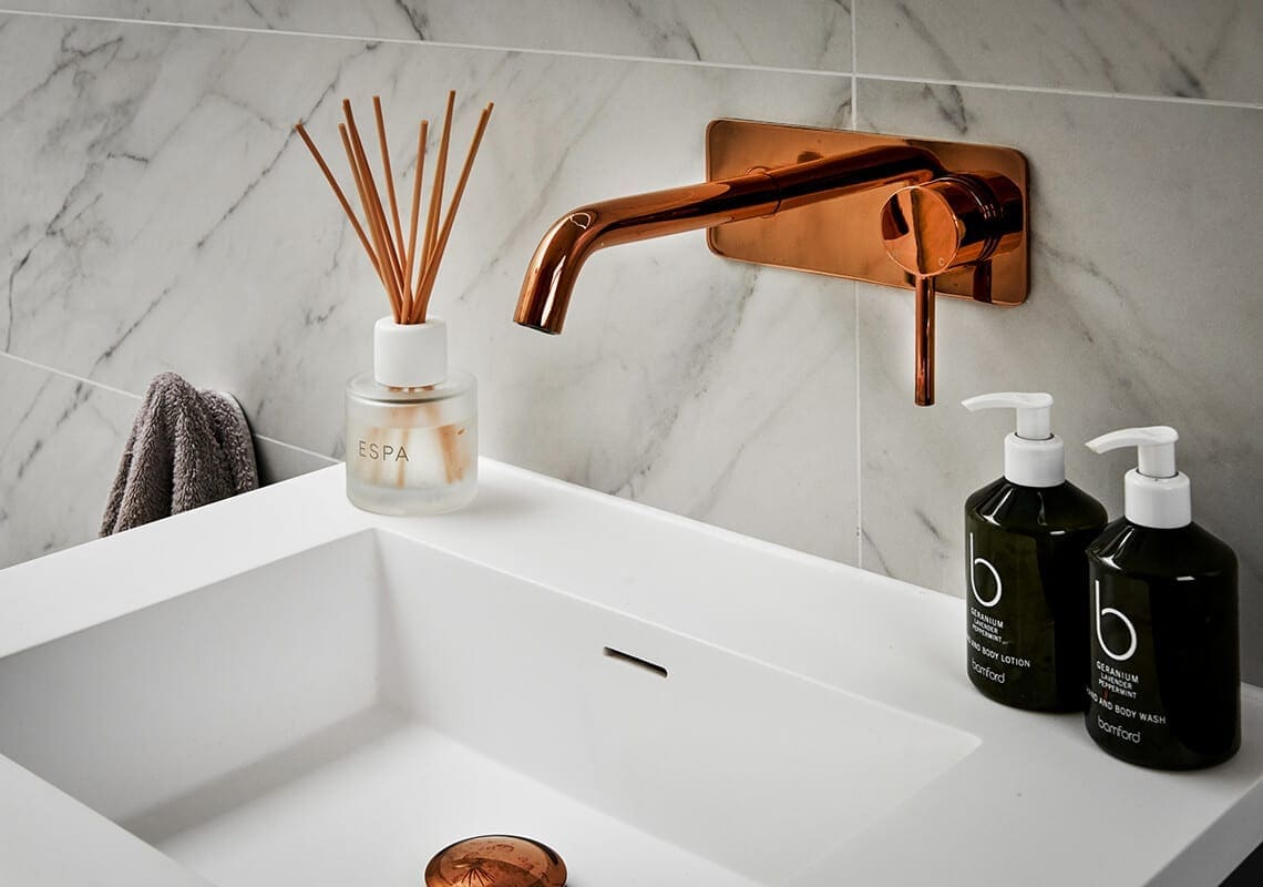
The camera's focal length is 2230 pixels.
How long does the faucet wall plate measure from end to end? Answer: Approx. 0.6 ft
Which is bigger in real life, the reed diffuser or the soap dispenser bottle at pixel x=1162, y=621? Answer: The reed diffuser
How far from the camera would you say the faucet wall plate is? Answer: Approx. 3.9 ft
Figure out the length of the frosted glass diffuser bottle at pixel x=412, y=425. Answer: Approx. 0.4 ft
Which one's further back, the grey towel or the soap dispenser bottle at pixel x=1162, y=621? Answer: The grey towel
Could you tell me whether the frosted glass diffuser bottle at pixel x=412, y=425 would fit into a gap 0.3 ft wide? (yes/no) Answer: Yes
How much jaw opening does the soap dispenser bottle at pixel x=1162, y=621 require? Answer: Approx. 0.2 ft
